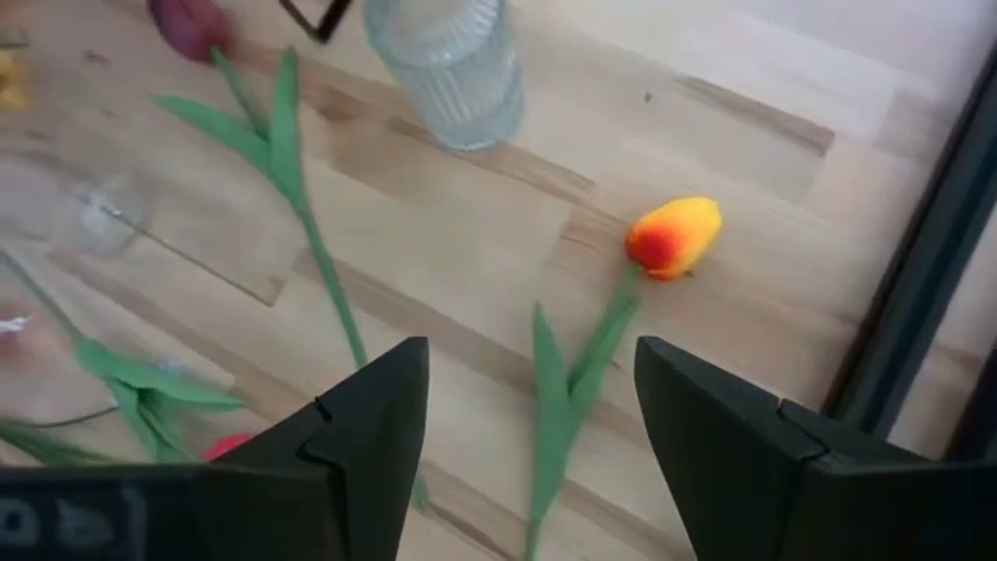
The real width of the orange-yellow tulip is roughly 0.032 metres.
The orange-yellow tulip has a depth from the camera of 0.241 metres.
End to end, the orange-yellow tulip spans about 0.046 metres.
